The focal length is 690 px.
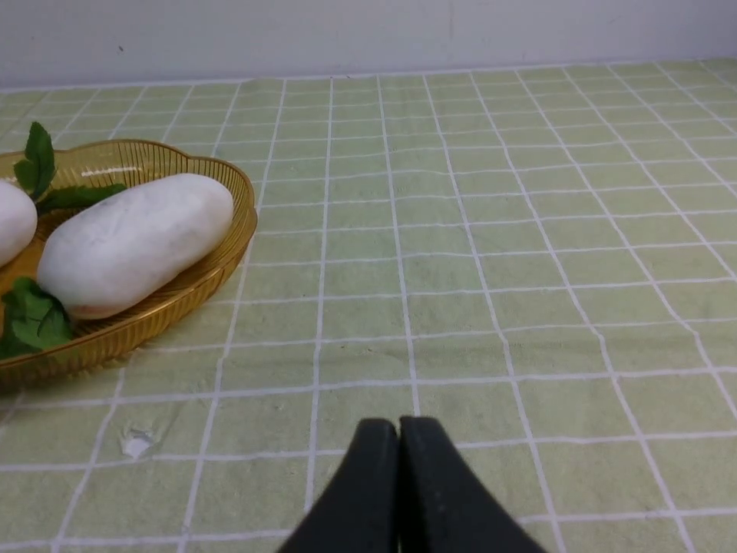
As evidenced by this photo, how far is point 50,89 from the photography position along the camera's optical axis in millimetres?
728

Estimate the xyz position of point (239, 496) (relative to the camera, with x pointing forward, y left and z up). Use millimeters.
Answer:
(291, 54, -92)

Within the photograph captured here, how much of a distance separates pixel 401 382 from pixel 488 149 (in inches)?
11.64

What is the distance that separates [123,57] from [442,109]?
13.39 inches

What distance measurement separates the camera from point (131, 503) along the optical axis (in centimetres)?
28.9

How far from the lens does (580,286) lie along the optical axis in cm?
41.2

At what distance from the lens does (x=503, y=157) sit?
565mm

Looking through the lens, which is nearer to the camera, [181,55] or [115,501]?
[115,501]

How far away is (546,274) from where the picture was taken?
0.424m

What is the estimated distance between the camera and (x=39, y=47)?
2.383 ft

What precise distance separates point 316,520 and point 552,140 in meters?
0.554

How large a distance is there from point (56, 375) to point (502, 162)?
0.368m

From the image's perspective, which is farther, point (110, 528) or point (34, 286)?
point (34, 286)

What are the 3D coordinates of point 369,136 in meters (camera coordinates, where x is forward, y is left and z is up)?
(0.610, -0.001, 0.122)

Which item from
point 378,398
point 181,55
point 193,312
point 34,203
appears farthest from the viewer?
point 181,55

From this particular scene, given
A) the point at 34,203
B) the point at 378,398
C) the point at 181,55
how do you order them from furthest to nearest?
the point at 181,55 > the point at 34,203 > the point at 378,398

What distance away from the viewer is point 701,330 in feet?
1.229

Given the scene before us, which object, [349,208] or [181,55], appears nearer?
[349,208]

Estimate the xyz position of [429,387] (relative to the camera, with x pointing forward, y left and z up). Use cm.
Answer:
(34.2, -3.0, -5.5)

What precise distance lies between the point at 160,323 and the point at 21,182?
0.198m

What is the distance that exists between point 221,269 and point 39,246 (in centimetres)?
15.4

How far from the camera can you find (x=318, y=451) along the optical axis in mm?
310

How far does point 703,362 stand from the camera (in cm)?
35.3
